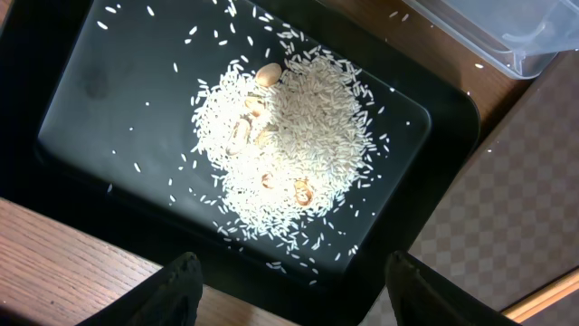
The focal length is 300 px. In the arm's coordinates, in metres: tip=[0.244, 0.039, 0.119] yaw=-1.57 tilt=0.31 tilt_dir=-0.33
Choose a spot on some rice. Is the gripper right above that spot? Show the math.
Rice: pixel (289, 136)
Where the gripper would land: (273, 180)
Error right in the image ~ 0.012 m
Error up in the image ~ 0.033 m
Image right, in the arm's axes = (cos(yaw), sin(yaw)) = (cos(-1.57), sin(-1.57)) = (0.001, -1.000)
Image up, in the arm's axes = (-sin(yaw), cos(yaw)) = (1.000, 0.001)
Move = error right * image right + error up * image up = 0.012 * (0.001, -1.000) + 0.033 * (1.000, 0.001) = (0.033, -0.012) m
New position = tip + move = (0.244, 0.039) + (0.033, -0.012) = (0.277, 0.027) m
Distance to move = sqrt(0.033**2 + (-0.012)**2) = 0.035 m
Lined up (within 0.02 m)? 0.035 >= 0.02, so no
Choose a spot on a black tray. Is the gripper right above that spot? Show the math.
Black tray: pixel (99, 100)
Where the gripper would land: (273, 180)
Error right in the image ~ -0.119 m
Error up in the image ~ 0.057 m
Image right, in the arm's axes = (cos(yaw), sin(yaw)) = (cos(-1.57), sin(-1.57)) = (0.001, -1.000)
Image up, in the arm's axes = (-sin(yaw), cos(yaw)) = (1.000, 0.001)
Move = error right * image right + error up * image up = -0.119 * (0.001, -1.000) + 0.057 * (1.000, 0.001) = (0.057, 0.119) m
New position = tip + move = (0.244, 0.039) + (0.057, 0.119) = (0.301, 0.158) m
Distance to move = sqrt(0.057**2 + 0.119**2) = 0.132 m
Lined up (within 0.02 m)? 0.132 >= 0.02, so no
